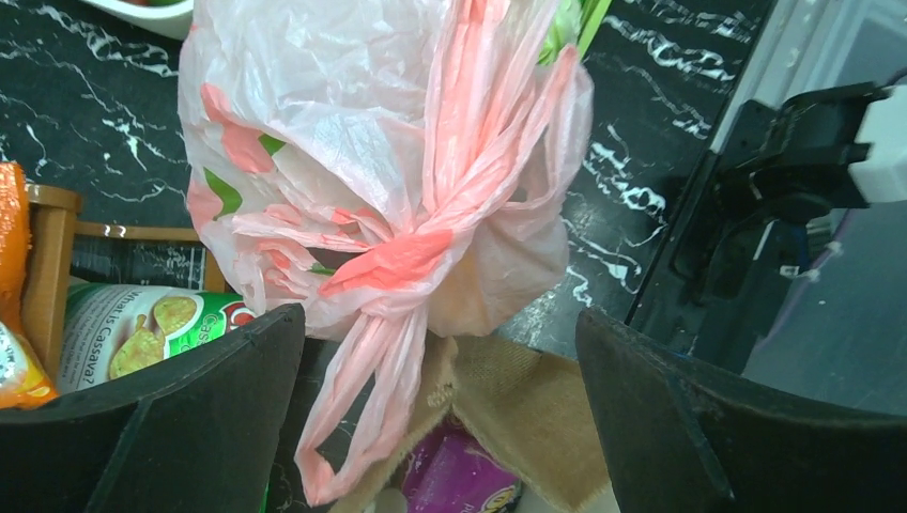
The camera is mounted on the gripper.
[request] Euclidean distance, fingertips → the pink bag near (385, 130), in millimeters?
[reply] Approx. 81 millimetres
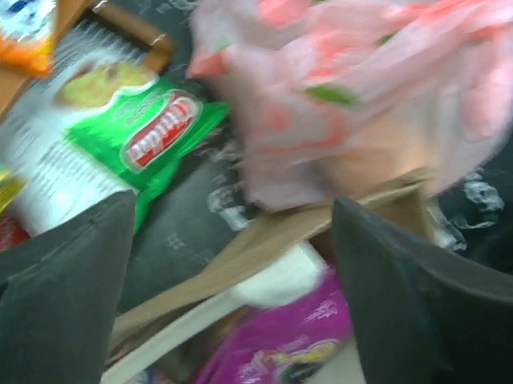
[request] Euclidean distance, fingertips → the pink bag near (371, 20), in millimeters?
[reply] Approx. 142 millimetres
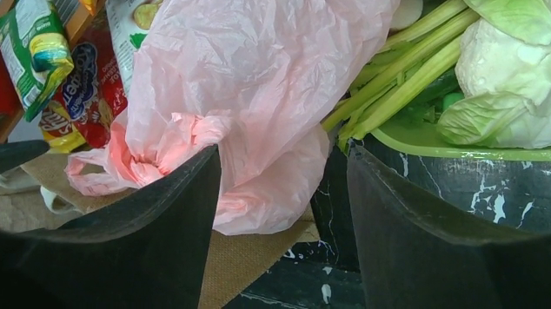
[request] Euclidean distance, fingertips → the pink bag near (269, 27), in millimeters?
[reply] Approx. 91 millimetres
